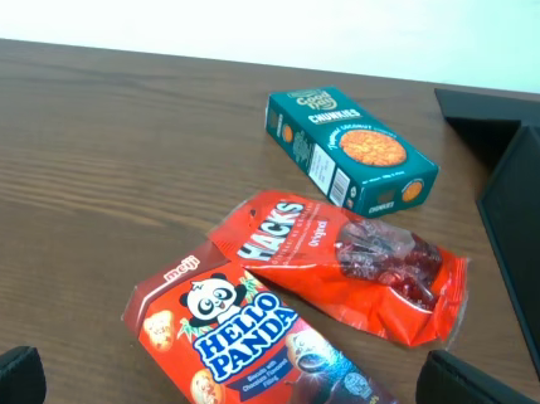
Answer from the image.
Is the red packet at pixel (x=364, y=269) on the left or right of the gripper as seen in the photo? Right.
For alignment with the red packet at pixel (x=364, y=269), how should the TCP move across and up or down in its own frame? 8.4 cm right, 6.2 cm down.
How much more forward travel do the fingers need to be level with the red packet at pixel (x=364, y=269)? 14.3 cm.
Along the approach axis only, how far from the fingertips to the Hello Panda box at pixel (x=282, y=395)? 6.6 cm.
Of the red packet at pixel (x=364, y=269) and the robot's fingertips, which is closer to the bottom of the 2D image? The robot's fingertips.
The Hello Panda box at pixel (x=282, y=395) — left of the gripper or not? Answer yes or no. No.
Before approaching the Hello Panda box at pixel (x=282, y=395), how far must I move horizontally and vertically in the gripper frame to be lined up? 2.6 cm right, 8.3 cm down.
